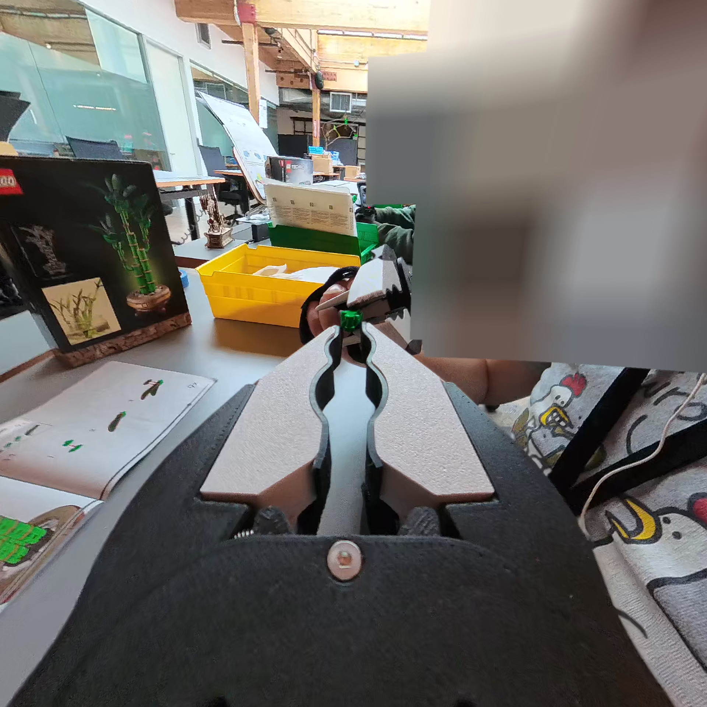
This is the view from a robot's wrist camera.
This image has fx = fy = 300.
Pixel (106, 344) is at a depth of 46 centimeters.
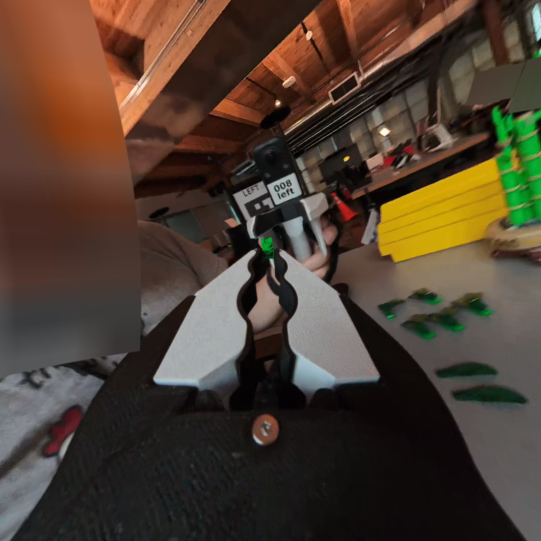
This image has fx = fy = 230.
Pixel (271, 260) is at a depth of 27 centimeters.
